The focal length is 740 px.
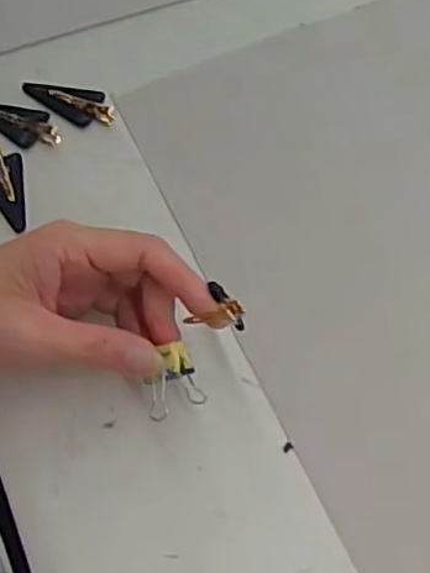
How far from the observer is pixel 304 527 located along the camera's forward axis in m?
0.352

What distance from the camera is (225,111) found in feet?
1.529

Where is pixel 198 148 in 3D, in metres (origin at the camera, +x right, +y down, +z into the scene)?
(-0.011, -0.089, 0.477)

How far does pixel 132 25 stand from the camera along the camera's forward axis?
0.481m

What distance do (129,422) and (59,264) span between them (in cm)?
9.0

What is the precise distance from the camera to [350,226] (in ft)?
1.617

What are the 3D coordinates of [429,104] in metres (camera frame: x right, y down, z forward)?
(0.130, -0.111, 0.443)

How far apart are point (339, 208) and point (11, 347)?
247mm

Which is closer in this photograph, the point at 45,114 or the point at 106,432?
the point at 106,432

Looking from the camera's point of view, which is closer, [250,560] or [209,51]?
[250,560]

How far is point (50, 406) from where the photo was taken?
0.377 meters

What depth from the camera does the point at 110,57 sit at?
0.467 m

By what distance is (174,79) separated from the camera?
45.2cm

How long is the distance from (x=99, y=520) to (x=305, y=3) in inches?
13.63

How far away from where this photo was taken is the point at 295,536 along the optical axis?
13.77 inches

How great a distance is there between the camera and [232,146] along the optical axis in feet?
1.564

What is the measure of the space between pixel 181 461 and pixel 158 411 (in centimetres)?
3.5

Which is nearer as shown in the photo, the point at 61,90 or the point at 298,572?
the point at 298,572

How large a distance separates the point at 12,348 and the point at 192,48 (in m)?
0.237

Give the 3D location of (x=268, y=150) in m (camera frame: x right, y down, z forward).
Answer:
(0.035, -0.089, 0.478)

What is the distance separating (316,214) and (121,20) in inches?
7.08
